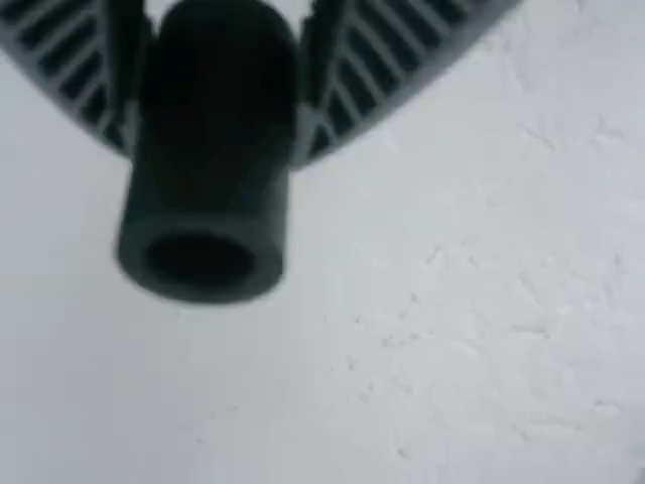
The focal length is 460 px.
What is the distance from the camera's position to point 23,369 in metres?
0.252

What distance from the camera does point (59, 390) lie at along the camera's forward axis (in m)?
0.248

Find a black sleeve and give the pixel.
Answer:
(207, 193)

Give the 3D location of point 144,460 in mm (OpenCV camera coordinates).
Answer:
(-89, 116, 237)

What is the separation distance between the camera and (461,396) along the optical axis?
24.2cm

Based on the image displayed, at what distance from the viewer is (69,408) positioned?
245 millimetres

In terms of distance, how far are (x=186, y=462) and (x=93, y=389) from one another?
0.064 meters

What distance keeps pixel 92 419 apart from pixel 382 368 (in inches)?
6.16

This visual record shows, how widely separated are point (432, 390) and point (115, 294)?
0.183 metres

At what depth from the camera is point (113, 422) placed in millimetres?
243

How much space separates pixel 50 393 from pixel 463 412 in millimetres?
220

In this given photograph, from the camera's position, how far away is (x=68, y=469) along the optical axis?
0.777ft

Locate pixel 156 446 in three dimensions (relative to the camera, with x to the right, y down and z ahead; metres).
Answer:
(-0.083, 0.110, 0.239)

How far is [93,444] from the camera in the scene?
240 millimetres

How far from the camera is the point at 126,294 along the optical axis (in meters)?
0.261
